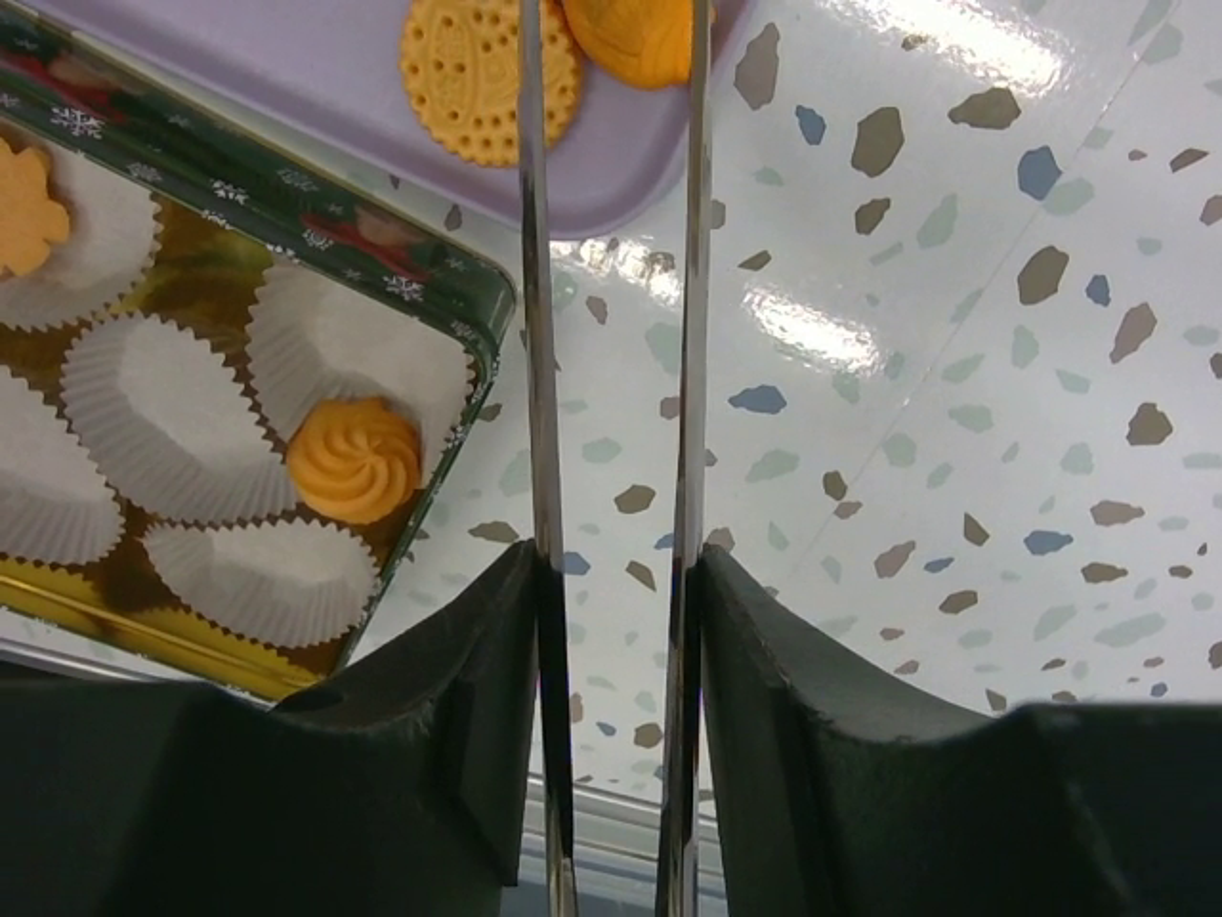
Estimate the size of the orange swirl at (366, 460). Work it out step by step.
Real size ≈ 4.0 cm
Endpoints: (289, 465), (419, 458)
Apparent size = √((419 − 289)² + (465 − 458)²) = 130 px
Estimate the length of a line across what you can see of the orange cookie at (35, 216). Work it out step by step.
Real size ≈ 3.4 cm
Endpoints: (35, 149), (35, 270)
Apparent size = 270 − 149 = 121 px
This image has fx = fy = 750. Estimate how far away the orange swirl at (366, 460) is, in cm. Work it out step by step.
Depth = focal length × real size ÷ apparent size = 750 × 4.0 ÷ 130 = 23.1 cm
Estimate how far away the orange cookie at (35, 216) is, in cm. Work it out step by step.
Depth = focal length × real size ÷ apparent size = 750 × 3.4 ÷ 121 = 21.1 cm
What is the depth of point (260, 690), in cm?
27.2
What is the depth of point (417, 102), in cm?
20.0
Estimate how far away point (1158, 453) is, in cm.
27.3
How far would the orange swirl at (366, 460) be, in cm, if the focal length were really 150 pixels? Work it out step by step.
Depth = focal length × real size ÷ apparent size = 150 × 4.0 ÷ 130 = 4.6 cm
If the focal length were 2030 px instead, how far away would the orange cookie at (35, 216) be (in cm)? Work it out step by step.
Depth = focal length × real size ÷ apparent size = 2030 × 3.4 ÷ 121 = 57.0 cm
